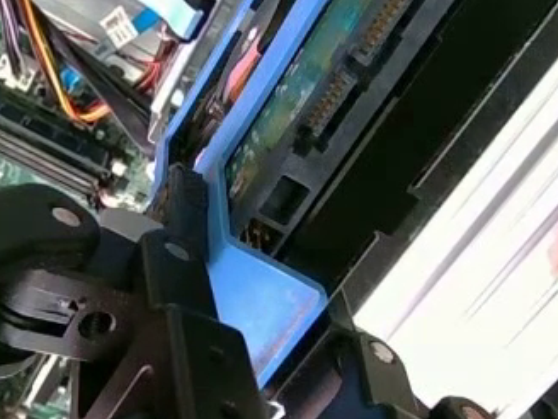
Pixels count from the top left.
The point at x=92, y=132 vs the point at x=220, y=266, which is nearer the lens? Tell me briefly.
That would be the point at x=220, y=266.

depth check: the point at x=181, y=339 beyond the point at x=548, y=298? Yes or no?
no

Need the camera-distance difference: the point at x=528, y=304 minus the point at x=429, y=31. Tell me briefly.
The point at x=528, y=304 is 35.6 cm farther back.

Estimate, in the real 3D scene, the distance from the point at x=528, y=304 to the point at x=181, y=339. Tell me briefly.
Roughly 44.7 cm in a straight line.

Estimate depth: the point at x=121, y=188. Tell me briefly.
I'd estimate 38.1 cm.

